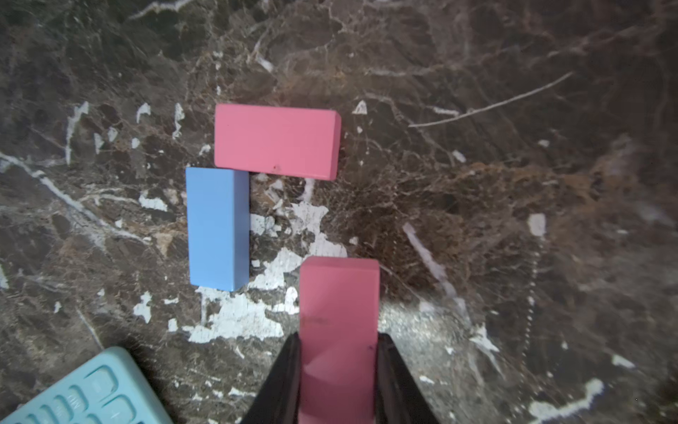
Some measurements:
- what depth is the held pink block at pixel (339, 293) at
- 0.080 m.
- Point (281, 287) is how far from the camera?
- 0.138 m.
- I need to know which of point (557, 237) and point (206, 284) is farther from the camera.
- Point (206, 284).
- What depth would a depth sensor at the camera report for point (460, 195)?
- 0.113 m.
